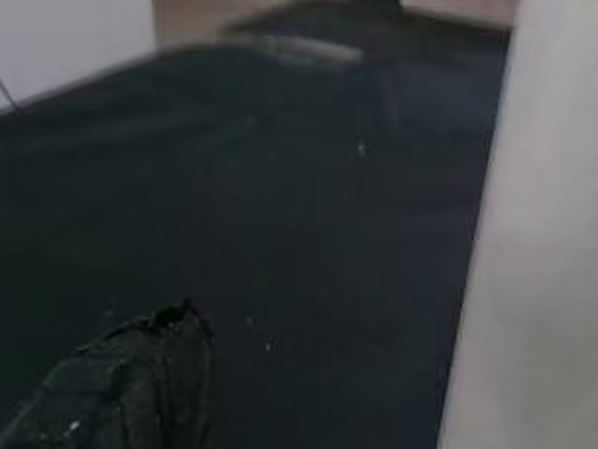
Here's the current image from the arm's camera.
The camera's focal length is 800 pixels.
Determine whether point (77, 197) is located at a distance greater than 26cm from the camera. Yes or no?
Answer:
yes
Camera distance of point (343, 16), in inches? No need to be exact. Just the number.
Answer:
33
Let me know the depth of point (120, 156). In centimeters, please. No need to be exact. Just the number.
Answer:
50
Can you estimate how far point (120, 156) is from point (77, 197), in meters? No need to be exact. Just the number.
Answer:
0.06
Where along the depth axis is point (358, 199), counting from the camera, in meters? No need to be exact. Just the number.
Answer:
0.45
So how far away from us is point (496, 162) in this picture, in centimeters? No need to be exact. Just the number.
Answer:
13
